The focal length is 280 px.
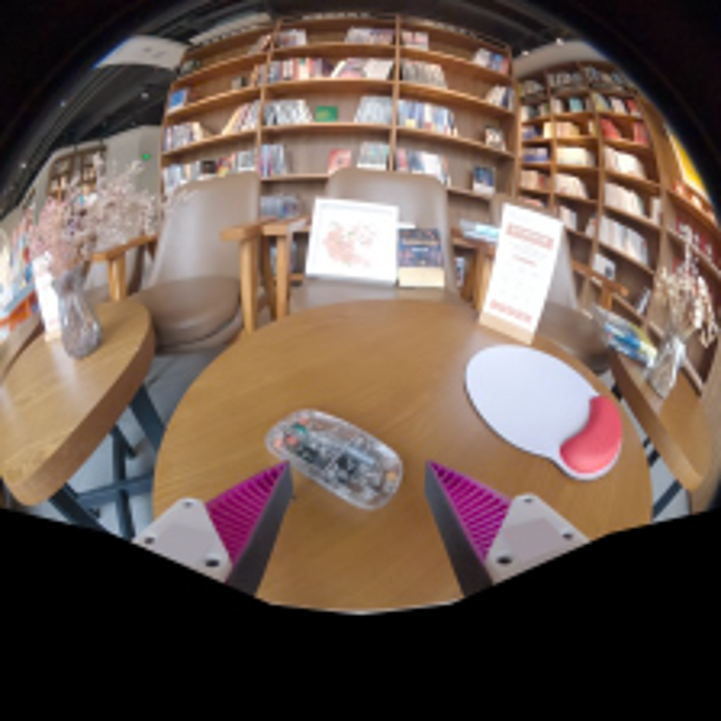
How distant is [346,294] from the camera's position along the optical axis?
2.553 ft

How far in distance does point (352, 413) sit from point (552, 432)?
0.224m

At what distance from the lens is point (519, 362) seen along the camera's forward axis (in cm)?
37.1

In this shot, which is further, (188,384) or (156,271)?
(188,384)

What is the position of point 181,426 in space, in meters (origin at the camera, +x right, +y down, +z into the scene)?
(-0.177, 0.066, 0.232)

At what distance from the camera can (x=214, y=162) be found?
1.484 metres

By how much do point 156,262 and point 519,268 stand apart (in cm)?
123.5

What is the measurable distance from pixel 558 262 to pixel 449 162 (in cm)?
127.4

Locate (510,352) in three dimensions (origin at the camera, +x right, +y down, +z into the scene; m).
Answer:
(0.230, -0.011, 0.391)

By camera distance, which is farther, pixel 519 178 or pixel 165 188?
pixel 519 178

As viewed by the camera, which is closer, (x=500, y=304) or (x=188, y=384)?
(x=500, y=304)

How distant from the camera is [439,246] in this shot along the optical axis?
0.889 metres

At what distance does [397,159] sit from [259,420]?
1.850m

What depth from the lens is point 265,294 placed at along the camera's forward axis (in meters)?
1.180

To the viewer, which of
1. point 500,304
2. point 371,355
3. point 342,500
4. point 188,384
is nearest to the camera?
point 342,500

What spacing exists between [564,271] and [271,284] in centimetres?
134.3

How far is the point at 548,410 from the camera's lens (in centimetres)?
28.4

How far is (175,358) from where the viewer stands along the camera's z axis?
120.2 centimetres

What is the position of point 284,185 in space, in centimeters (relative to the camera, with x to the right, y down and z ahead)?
(-56.0, -128.8, 174.0)

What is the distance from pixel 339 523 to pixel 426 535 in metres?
0.064

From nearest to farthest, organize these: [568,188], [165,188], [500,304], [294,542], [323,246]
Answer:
[294,542]
[500,304]
[323,246]
[165,188]
[568,188]

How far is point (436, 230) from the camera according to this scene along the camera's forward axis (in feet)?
2.943

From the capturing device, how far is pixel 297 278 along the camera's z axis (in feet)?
6.391
